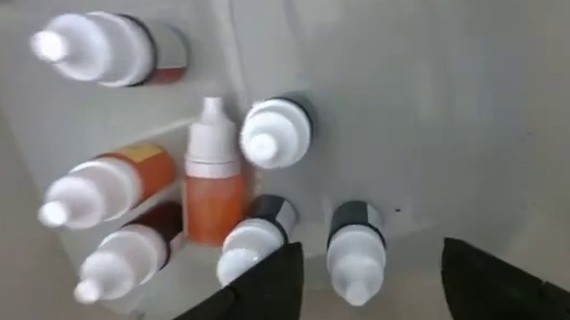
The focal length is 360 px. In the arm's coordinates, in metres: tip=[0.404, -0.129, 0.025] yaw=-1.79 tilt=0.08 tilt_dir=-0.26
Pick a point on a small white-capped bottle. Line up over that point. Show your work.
Small white-capped bottle: pixel (357, 240)
Spot straight below the gripper: (369, 249)
Gap right in the picture ≈ -0.004 m
Gap up in the picture ≈ 0.003 m
Picture right, in the arm's axes = (cos(yaw), sin(yaw)) = (cos(-1.79), sin(-1.79)) = (-0.217, -0.976)
Picture up, in the arm's axes = (-sin(yaw), cos(yaw)) = (0.976, -0.217)
Move = gap right × picture right + gap up × picture up = -0.004 × (-0.217, -0.976) + 0.003 × (0.976, -0.217) = (0.004, 0.003) m
Goal = tip + move = (0.404, -0.129) + (0.004, 0.003) = (0.408, -0.126) m
Length of the move = √(0.004² + 0.003²) = 0.005 m
Lined up to begin with (within 0.02 m)? 0.005 < 0.02, so yes
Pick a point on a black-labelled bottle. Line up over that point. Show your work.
Black-labelled bottle: pixel (133, 254)
Spot straight below the gripper: (369, 249)
Gap right in the picture ≈ -0.070 m
Gap up in the picture ≈ 0.001 m
Picture right, in the arm's axes = (cos(yaw), sin(yaw)) = (cos(-1.79), sin(-1.79)) = (-0.217, -0.976)
Picture up, in the arm's axes = (-sin(yaw), cos(yaw)) = (0.976, -0.217)
Move = gap right × picture right + gap up × picture up = -0.070 × (-0.217, -0.976) + 0.001 × (0.976, -0.217) = (0.016, 0.068) m
Goal = tip + move = (0.404, -0.129) + (0.016, 0.068) = (0.420, -0.061) m
Length of the move = √(0.016² + 0.068²) = 0.070 m
Lined up to begin with (within 0.02 m)? 0.070 ≥ 0.02, so no
